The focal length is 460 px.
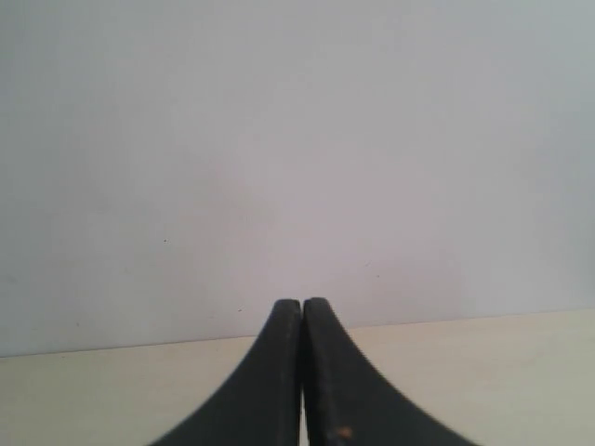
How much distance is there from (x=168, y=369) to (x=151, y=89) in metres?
0.376

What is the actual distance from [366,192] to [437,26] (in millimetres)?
219

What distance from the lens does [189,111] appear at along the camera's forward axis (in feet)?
1.917

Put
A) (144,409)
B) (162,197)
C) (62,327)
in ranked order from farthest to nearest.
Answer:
(62,327) → (162,197) → (144,409)

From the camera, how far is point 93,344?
2.310 ft

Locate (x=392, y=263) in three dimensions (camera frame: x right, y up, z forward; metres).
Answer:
(0.137, -0.084, 0.650)

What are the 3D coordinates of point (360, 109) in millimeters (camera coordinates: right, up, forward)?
(81, 120, 578)

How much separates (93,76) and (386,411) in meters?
0.598

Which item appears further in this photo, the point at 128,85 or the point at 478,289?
the point at 478,289

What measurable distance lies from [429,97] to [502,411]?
368 mm

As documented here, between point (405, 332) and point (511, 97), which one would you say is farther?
point (405, 332)

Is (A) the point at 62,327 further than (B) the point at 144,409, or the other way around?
(A) the point at 62,327

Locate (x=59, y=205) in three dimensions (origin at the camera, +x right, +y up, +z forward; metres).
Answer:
(-0.323, -0.002, 0.632)

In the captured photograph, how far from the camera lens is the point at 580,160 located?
0.596 meters

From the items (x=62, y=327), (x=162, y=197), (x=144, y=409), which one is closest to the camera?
(x=144, y=409)

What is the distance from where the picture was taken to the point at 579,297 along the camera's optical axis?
66.4 cm

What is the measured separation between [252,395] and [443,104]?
0.557 m

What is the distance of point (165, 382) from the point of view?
0.609m

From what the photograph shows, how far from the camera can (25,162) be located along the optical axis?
24.10 inches

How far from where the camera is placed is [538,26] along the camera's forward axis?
540 millimetres

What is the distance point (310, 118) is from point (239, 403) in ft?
1.743

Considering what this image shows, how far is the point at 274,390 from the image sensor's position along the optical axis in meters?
0.076

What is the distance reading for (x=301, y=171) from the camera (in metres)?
0.608
